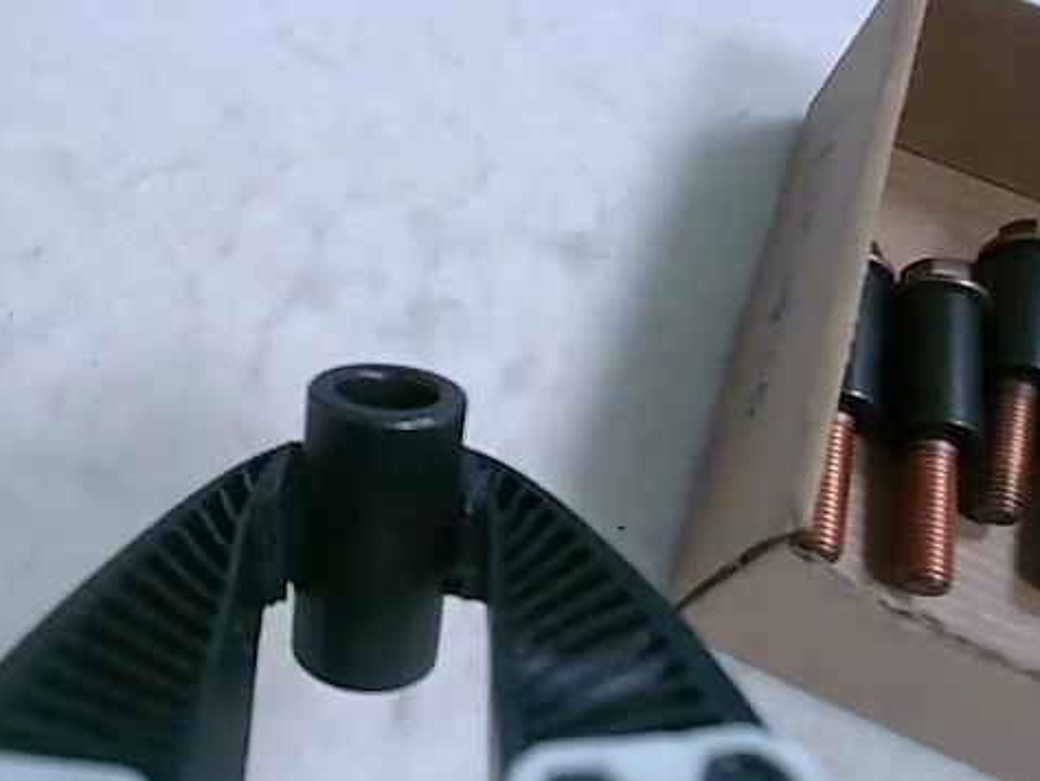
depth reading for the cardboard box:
19 cm
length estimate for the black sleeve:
4 cm
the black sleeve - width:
2 cm
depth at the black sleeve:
12 cm
